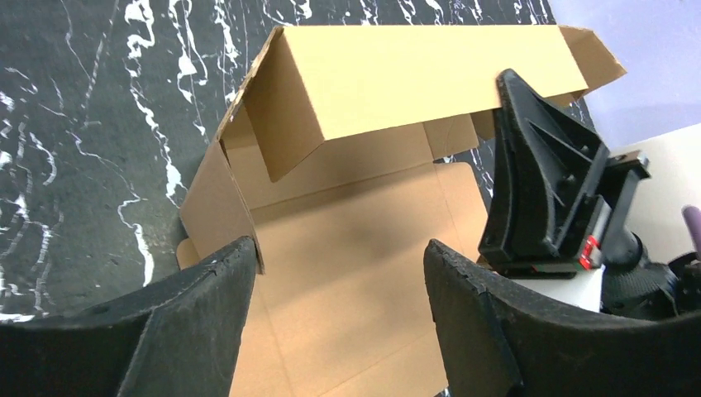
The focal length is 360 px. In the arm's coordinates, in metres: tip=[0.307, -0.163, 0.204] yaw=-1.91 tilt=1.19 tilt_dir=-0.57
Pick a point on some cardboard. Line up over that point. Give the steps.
Cardboard: pixel (320, 181)
Going straight down, the gripper lands at: (234, 269)
Gap right in the picture ≈ 0.079 m
Gap up in the picture ≈ 0.092 m
Picture right, in the arm's axes = (cos(yaw), sin(yaw)) = (cos(-1.91), sin(-1.91)) = (-0.333, -0.943)
Picture up, in the arm's axes = (-sin(yaw), cos(yaw)) = (0.943, -0.333)
Move = gap right × picture right + gap up × picture up = 0.079 × (-0.333, -0.943) + 0.092 × (0.943, -0.333) = (0.060, -0.105) m
New position = tip + move = (0.307, -0.163) + (0.060, -0.105) = (0.367, -0.268) m
Distance to move = √(0.060² + (-0.105)²) = 0.121 m
Lined up before moving (within 0.02 m)? 0.121 ≥ 0.02, so no
